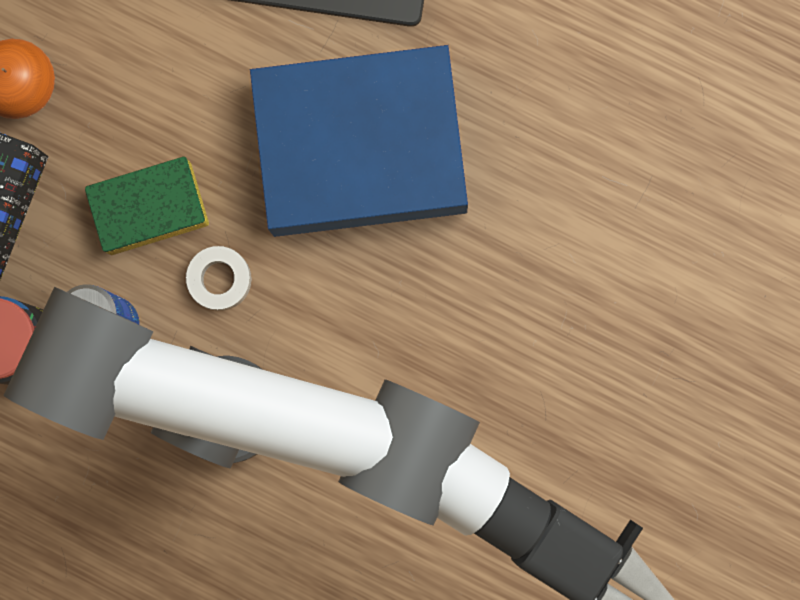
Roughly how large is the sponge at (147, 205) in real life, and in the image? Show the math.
True size: about 10.2 cm
Edges: (94, 222), (198, 190)
Size in pixels = sqrt((198 - 94)^2 + (222 - 190)^2) = 109 px
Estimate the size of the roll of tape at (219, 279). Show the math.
True size: about 6.2 cm
Edges: (196, 256), (241, 301)
Size in pixels = sqrt((241 - 196)^2 + (301 - 256)^2) = 64 px
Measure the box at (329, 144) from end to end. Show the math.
True size: about 18.4 cm
Edges: (259, 153), (458, 129)
Size in pixels = sqrt((458 - 259)^2 + (153 - 129)^2) = 200 px
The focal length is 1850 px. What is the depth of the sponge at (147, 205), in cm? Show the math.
Depth = focal length * true size / size in pixels = 1850 * 10.2 / 109 = 173.1 cm
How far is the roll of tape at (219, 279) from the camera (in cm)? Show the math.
Depth = focal length * true size / size in pixels = 1850 * 6.2 / 64 = 179.2 cm
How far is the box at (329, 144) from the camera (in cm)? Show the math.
Depth = focal length * true size / size in pixels = 1850 * 18.4 / 200 = 170.2 cm
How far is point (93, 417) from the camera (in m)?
1.263
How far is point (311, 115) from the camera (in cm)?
170.6
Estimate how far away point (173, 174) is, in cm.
173.4
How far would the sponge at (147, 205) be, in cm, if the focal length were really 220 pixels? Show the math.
Depth = focal length * true size / size in pixels = 220 * 10.2 / 109 = 20.6 cm
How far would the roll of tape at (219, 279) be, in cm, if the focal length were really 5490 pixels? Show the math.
Depth = focal length * true size / size in pixels = 5490 * 6.2 / 64 = 531.8 cm
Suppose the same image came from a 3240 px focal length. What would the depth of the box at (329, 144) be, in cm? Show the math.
Depth = focal length * true size / size in pixels = 3240 * 18.4 / 200 = 298.1 cm
